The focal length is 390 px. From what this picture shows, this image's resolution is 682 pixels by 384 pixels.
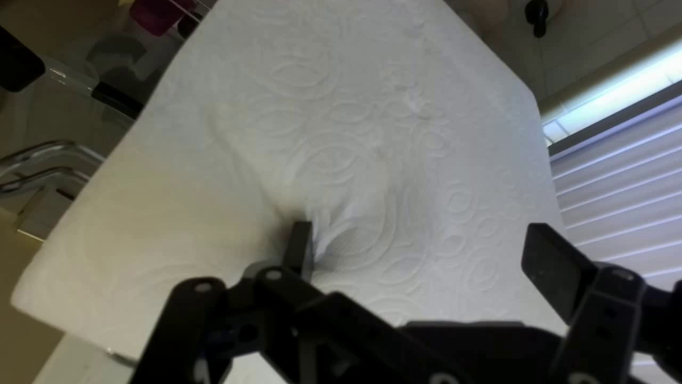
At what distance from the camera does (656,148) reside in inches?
13.56

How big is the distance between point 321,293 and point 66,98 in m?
0.832

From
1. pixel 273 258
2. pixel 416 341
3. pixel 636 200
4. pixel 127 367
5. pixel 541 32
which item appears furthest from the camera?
pixel 541 32

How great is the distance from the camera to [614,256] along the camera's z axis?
328 millimetres

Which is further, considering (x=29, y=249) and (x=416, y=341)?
(x=29, y=249)

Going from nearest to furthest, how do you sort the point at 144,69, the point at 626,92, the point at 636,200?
the point at 636,200
the point at 626,92
the point at 144,69

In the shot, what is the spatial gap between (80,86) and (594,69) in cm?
72.6

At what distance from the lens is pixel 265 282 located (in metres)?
0.110

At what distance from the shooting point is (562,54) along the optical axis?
1.602 ft

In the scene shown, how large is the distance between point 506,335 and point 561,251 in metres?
0.055

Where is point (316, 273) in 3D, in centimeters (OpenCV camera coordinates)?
(-1.1, 3.3, 16.0)

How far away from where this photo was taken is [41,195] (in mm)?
978

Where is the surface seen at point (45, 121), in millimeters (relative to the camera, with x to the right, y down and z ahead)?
(-607, -147, 797)

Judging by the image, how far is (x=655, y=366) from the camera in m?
0.269

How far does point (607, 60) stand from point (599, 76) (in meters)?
0.021

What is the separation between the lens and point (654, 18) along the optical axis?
1.332 feet

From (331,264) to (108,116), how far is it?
2.518 feet

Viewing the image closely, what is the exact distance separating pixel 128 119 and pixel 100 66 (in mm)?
103

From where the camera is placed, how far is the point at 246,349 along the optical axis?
4.50 inches

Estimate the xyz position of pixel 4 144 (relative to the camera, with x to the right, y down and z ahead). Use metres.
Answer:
(-0.780, -0.112, 0.901)

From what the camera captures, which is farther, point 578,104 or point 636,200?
point 578,104

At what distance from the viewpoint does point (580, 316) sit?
90mm

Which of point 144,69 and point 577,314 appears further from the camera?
point 144,69
